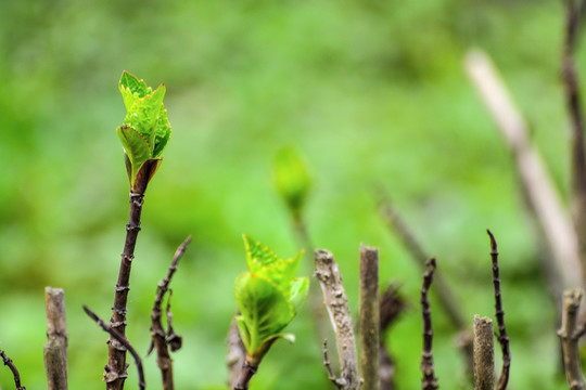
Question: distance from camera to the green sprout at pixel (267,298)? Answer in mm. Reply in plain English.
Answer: The range from the camera to the green sprout at pixel (267,298) is 374 millimetres.

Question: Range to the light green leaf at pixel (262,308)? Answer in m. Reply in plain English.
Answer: In camera coordinates, the light green leaf at pixel (262,308) has a depth of 0.376 metres.

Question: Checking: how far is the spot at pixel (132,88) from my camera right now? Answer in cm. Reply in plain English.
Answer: The distance from the camera to the spot at pixel (132,88) is 38.6 centimetres.

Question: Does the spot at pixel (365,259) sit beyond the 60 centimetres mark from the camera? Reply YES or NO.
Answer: NO.

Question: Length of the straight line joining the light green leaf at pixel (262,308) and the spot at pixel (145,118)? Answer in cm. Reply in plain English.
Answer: Measured point to point, the light green leaf at pixel (262,308) and the spot at pixel (145,118) are 9.0 centimetres apart.

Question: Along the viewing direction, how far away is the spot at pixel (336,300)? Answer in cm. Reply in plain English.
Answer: In this image, the depth of the spot at pixel (336,300) is roughly 40.3 centimetres.

